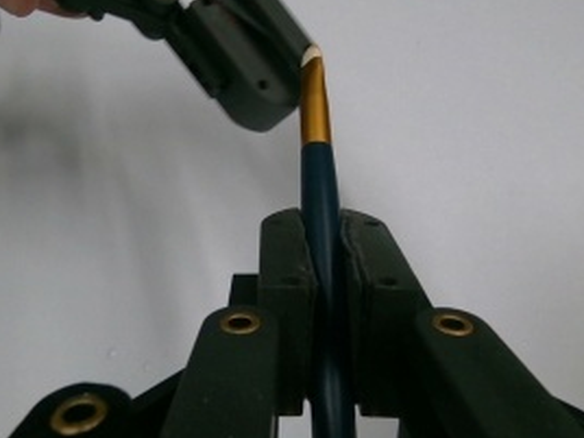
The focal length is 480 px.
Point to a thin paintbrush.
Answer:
[314, 136]

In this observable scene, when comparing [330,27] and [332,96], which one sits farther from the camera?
[330,27]

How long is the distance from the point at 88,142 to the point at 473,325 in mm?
238

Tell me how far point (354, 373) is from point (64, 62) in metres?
0.299

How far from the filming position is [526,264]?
0.213 m

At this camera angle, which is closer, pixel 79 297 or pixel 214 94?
pixel 214 94

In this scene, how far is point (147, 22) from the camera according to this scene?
5.46 inches

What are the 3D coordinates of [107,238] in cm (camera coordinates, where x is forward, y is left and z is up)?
(21.5, 8.5, -0.9)

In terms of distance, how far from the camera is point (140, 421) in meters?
0.059

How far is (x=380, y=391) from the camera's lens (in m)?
0.079

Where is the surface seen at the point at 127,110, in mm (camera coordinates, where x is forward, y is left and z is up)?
(275, 96, 63)

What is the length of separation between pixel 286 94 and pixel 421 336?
8.4cm

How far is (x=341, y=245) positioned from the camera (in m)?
0.097

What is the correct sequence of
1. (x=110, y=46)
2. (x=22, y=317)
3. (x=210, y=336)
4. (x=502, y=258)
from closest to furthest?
(x=210, y=336), (x=22, y=317), (x=502, y=258), (x=110, y=46)

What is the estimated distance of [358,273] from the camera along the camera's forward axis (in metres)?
0.083

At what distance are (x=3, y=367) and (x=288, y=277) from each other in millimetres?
152

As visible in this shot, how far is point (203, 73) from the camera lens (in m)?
0.143

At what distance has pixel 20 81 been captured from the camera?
287 mm
